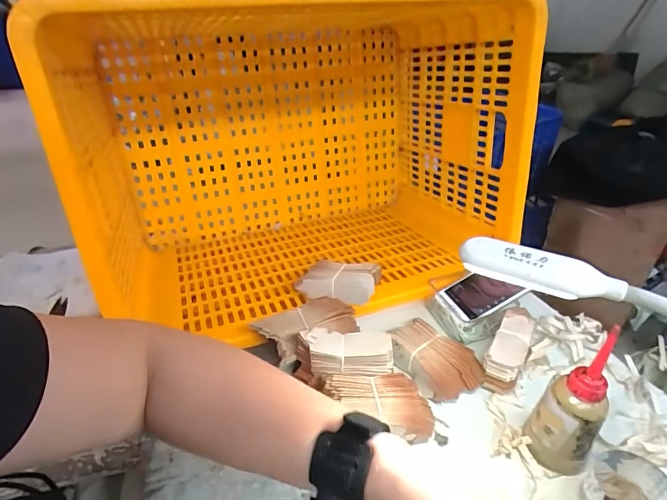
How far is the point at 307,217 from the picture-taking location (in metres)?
0.95

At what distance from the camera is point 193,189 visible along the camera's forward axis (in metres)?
0.84

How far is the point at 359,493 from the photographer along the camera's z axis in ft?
0.81

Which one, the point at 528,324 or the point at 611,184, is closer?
the point at 528,324

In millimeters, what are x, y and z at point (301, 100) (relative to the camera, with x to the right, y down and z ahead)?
(-63, -301, 852)

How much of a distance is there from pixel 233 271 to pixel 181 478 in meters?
0.37

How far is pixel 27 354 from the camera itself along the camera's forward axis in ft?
0.78

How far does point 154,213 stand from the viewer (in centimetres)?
83.4

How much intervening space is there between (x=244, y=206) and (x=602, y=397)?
0.69m

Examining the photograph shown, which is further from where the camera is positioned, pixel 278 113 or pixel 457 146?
pixel 278 113

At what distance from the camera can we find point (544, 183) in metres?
1.59

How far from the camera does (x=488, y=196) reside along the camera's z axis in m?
0.72

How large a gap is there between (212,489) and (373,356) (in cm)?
21.9

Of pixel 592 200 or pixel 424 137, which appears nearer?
pixel 424 137

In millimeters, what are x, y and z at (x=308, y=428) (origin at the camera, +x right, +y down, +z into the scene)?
(-15, 111, 264)

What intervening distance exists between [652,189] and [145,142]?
149.0 cm

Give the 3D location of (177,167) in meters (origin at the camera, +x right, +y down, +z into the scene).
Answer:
(-0.299, -0.158, 0.819)

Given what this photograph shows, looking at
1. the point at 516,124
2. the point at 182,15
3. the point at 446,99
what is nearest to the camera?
the point at 182,15

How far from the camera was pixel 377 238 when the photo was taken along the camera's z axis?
84.8 centimetres

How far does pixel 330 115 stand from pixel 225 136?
8.66 inches

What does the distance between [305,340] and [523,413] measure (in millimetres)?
276

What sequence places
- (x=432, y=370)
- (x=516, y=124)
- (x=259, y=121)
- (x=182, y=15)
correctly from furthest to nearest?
1. (x=259, y=121)
2. (x=516, y=124)
3. (x=432, y=370)
4. (x=182, y=15)

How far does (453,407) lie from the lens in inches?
20.31
